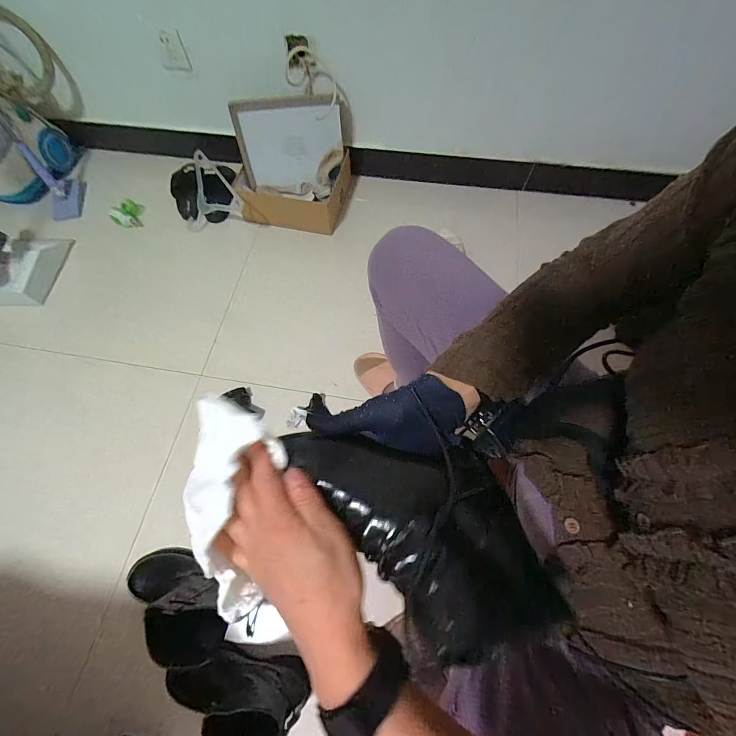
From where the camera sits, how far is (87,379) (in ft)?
2.99

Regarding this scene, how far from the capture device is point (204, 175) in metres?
1.10

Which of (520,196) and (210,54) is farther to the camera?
(520,196)

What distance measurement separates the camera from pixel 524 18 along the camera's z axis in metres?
0.55

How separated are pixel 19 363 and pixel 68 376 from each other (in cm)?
12.1

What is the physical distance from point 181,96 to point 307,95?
1.464 feet

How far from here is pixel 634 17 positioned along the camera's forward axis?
1.758 ft

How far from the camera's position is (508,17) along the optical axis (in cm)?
56.1

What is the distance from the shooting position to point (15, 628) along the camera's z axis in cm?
65.4

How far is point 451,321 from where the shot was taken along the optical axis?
1.537 ft

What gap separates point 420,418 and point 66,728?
83.7 centimetres

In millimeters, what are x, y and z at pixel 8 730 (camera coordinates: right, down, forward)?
(-583, 587, 547)

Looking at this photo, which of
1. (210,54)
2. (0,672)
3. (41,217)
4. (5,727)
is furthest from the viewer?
(41,217)

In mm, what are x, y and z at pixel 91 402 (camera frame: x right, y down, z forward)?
(-737, 91, 899)

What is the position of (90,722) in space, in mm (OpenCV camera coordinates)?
(-488, 624, 595)

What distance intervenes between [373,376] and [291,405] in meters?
0.22

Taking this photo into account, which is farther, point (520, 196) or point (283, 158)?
point (520, 196)

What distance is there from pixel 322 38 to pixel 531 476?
1023 mm

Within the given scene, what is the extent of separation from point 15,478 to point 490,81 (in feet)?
4.76

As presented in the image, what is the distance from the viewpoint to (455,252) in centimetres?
45.6

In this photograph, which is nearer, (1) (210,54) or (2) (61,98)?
(1) (210,54)

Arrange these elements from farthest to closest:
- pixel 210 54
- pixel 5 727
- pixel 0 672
1. pixel 210 54
2. pixel 0 672
3. pixel 5 727

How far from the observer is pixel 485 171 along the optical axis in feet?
3.73
